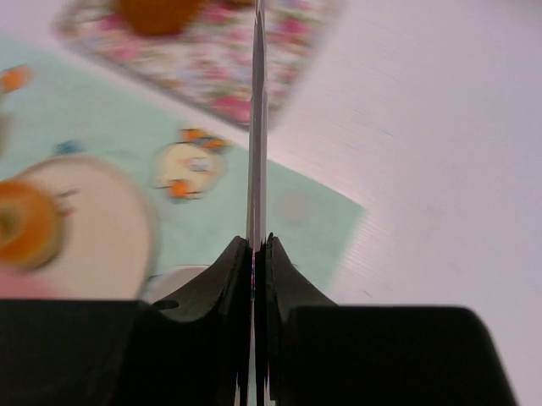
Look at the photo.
- Report the depth value at the surface at x=38, y=194.
- 34.3 cm
- Say the depth of the surface at x=483, y=273.
- 32.9 cm
- In three-dimensional space, how far apart are the surface at x=483, y=273 and the surface at x=417, y=54?
- 24.9 cm
